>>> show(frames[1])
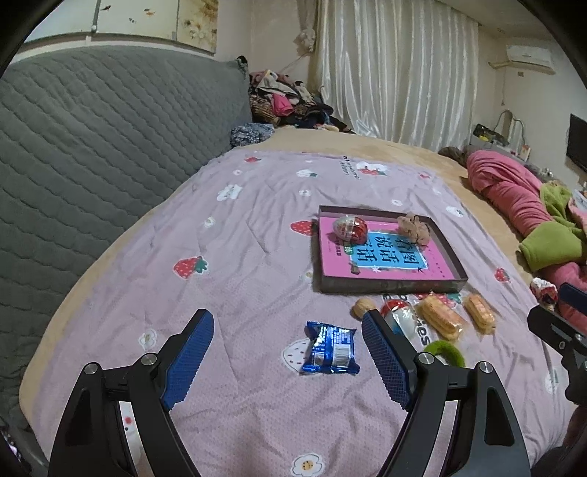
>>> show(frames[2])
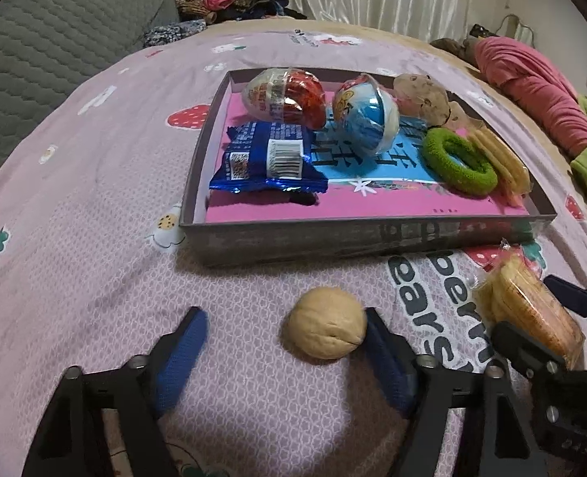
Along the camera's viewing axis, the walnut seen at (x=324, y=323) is 9.7 cm out.
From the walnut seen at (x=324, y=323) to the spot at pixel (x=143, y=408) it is 7.4 cm.
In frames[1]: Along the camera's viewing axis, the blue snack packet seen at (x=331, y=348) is 26.3 cm out.
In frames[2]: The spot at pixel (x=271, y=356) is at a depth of 10.5 cm.
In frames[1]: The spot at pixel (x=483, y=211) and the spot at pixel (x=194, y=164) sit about 118.7 cm from each other.
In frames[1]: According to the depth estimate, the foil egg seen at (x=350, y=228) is 44.4 cm from the camera.
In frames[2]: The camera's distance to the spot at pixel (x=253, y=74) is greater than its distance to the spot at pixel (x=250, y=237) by 12.6 cm.
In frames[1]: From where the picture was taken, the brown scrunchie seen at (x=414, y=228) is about 43.4 cm away.
